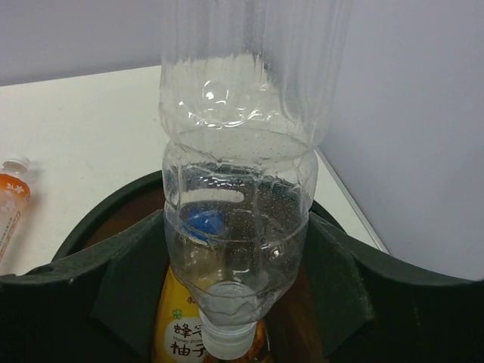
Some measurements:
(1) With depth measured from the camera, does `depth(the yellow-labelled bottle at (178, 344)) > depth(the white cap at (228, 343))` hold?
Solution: yes
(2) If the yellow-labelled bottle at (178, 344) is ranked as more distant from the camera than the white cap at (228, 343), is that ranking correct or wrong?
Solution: correct
